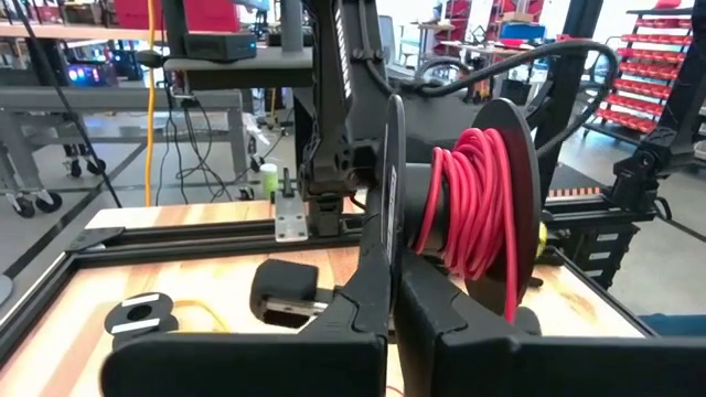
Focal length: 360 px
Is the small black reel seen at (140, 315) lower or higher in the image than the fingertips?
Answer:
Lower
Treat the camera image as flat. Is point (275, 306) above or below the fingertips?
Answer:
Below
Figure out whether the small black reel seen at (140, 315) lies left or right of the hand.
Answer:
Left
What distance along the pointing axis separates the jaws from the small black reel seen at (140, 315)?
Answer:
22.9 centimeters
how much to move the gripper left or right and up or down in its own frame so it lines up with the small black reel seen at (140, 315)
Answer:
25.0 centimeters left, 19.8 centimeters down
